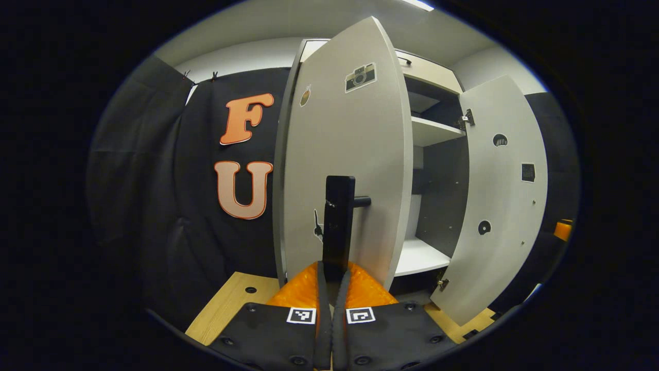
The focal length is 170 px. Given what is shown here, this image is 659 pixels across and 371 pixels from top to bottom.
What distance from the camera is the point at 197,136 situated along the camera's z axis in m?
0.162

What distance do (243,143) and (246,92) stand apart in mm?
92

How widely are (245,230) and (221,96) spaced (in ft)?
0.753

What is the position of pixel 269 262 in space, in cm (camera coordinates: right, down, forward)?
(-8.9, 12.6, 21.5)

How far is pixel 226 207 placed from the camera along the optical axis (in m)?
0.193

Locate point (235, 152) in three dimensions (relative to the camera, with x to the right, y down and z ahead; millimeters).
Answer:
(-122, -54, 187)

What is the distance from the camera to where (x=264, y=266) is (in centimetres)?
21.4

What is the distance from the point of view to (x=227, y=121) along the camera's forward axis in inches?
7.06

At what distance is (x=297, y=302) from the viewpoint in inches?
2.59

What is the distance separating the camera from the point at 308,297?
72mm

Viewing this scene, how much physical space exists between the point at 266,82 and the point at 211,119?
10.0 cm

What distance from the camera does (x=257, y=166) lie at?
195 millimetres

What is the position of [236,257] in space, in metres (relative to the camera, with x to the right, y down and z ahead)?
(-0.142, 0.120, 0.204)

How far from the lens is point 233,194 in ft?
0.633

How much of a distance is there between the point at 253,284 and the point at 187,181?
0.183 m

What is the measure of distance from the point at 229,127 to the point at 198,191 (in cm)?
10.9

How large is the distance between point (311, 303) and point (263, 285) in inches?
6.26

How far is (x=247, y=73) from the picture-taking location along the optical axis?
0.173 m
